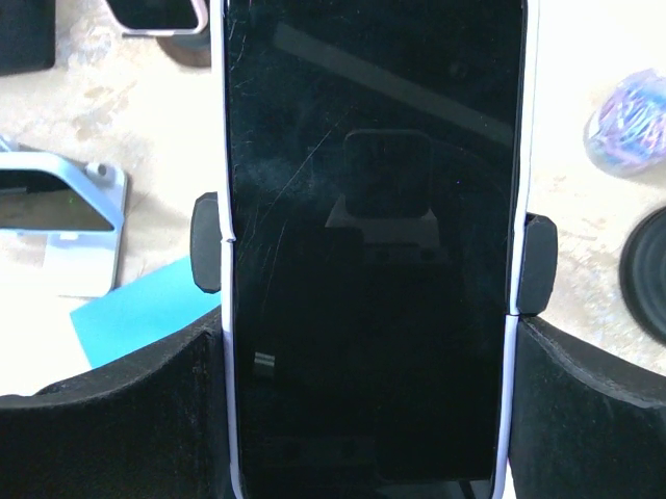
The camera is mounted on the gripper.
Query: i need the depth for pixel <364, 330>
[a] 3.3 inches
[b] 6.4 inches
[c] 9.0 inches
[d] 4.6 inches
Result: [d]
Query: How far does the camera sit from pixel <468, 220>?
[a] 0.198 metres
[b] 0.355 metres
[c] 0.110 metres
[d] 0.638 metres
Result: [c]
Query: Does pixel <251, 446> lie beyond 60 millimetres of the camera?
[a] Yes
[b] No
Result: [a]
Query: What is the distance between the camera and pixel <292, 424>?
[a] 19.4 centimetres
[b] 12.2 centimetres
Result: [b]
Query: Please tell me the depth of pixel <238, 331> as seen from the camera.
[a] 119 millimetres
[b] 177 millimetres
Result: [a]
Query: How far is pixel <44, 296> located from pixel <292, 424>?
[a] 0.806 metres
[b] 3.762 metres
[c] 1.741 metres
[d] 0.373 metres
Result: [d]
